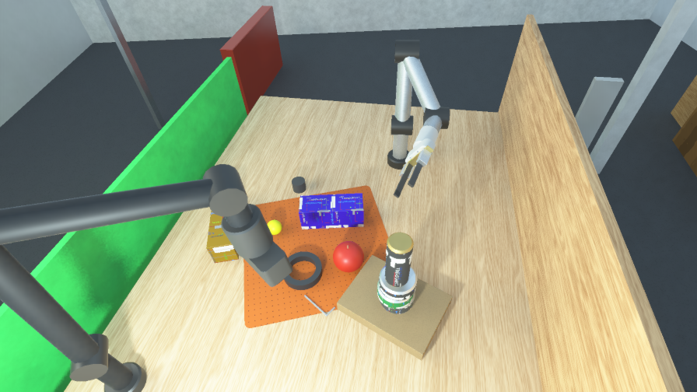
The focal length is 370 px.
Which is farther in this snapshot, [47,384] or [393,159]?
[393,159]

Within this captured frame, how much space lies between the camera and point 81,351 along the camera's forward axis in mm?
656

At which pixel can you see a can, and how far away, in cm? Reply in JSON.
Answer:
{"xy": [398, 259], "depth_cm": 72.8}

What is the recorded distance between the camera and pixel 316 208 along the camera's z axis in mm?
1069

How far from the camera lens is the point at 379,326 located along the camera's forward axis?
85.7 cm

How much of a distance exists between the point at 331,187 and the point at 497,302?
60.7 cm

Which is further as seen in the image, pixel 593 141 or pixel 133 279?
pixel 593 141

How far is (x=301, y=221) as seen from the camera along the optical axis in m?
1.09

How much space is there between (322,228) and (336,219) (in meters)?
0.06

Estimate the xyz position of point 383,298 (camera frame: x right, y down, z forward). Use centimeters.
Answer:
(8.0, 23.2, 83.4)

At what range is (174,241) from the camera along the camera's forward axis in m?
1.10

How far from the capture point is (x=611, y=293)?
0.57 metres

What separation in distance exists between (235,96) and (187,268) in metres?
0.89

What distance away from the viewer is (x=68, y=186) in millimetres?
2229

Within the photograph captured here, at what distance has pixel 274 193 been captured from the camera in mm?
1228

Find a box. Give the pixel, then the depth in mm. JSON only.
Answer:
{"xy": [393, 326], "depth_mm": 856}

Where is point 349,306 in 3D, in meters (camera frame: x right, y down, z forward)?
(0.003, 0.268, 0.895)

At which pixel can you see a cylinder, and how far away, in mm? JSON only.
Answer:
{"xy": [299, 184], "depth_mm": 1199}

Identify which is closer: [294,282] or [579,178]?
[579,178]

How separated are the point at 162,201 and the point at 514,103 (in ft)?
3.84
